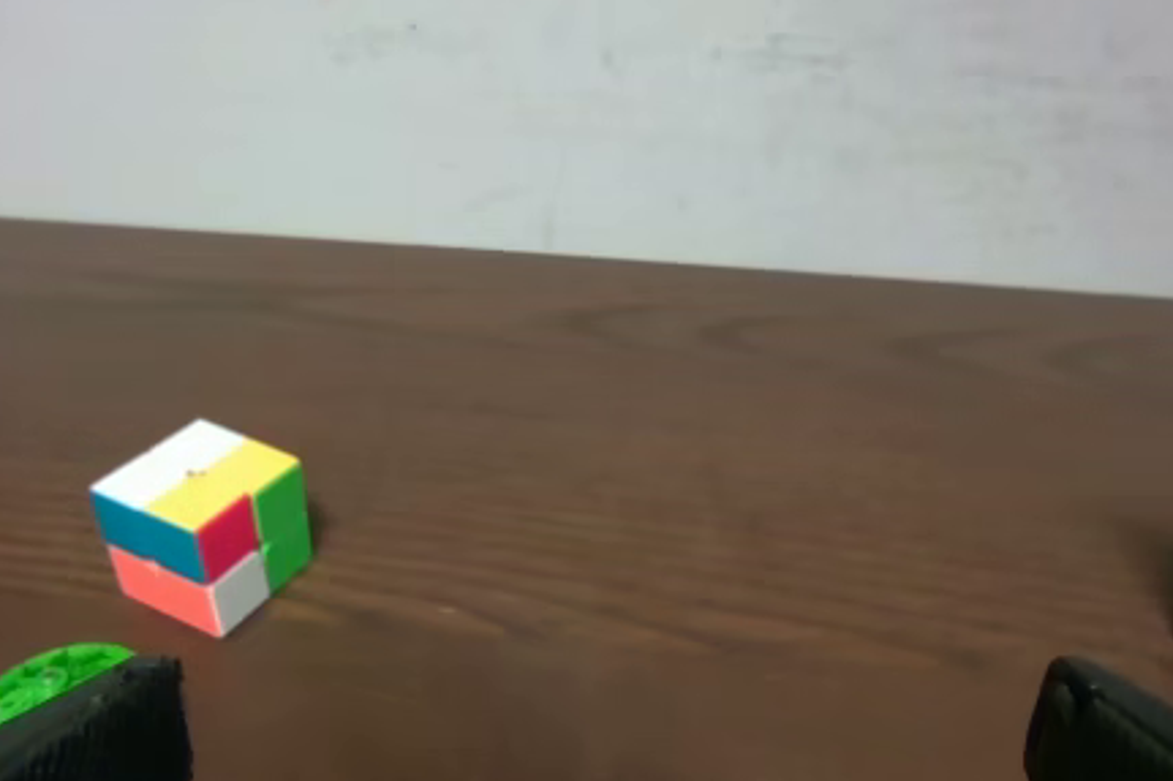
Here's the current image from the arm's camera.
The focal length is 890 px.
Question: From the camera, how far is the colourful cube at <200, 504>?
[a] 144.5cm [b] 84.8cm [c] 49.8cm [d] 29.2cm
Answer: [d] 29.2cm

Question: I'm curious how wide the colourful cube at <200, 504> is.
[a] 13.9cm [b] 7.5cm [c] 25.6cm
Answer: [b] 7.5cm

